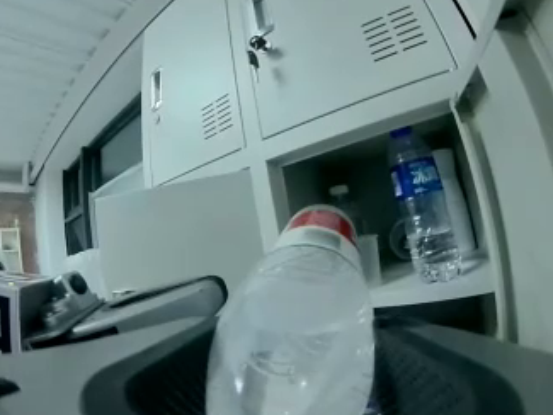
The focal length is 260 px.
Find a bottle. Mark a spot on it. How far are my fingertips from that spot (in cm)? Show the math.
Where the fingertips would meet: pixel (279, 311), depth ≈ 10.7 cm
Bottle: pixel (417, 186), depth ≈ 32.1 cm
Ahead = object depth − fingertip depth = 32.1 − 10.7 = 21.4 cm
Right of the fingertips ≈ 16.9 cm
Down from the fingertips ≈ -5.9 cm
Straight-line distance = √(ahead² + right² + down²) = √(21.4² + 16.9² + (-5.9)²) = 27.9 cm
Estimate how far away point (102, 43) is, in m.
1.60
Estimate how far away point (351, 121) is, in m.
0.30
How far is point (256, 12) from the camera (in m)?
0.38
